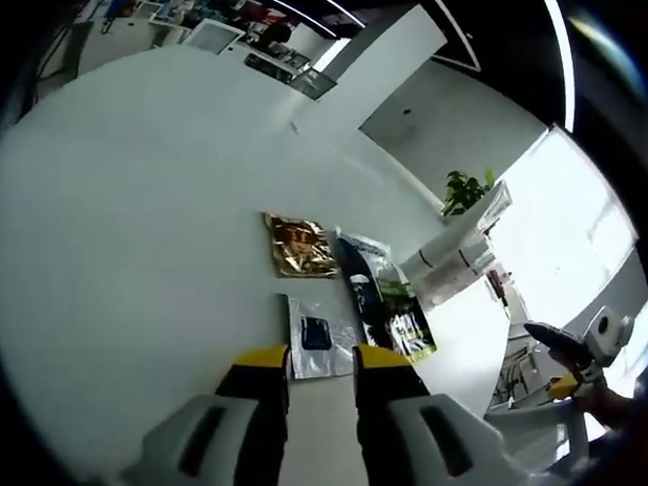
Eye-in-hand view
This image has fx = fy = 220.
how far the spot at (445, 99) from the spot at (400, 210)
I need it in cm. 319.6cm
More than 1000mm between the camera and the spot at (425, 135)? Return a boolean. true
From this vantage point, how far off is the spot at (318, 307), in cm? That's 16.1cm.
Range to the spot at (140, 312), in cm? Roughly 8.0cm.
